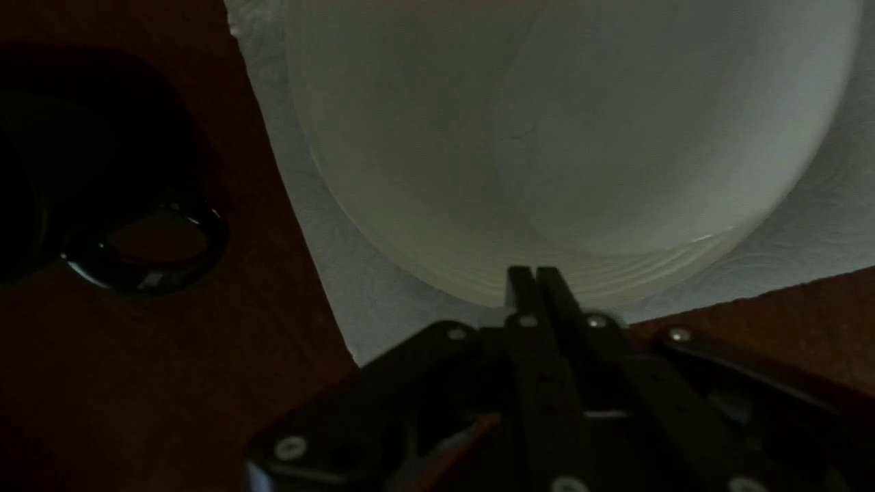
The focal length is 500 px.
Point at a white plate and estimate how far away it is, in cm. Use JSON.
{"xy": [424, 158], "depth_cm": 23.3}
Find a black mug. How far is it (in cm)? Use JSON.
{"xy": [76, 164], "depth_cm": 17.8}
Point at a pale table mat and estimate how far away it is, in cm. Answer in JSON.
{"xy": [390, 294], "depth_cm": 26.8}
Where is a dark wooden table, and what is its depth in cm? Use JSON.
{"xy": [273, 342], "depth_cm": 28.3}
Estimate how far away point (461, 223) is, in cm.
24.3
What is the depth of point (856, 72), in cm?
21.6
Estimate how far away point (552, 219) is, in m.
0.243
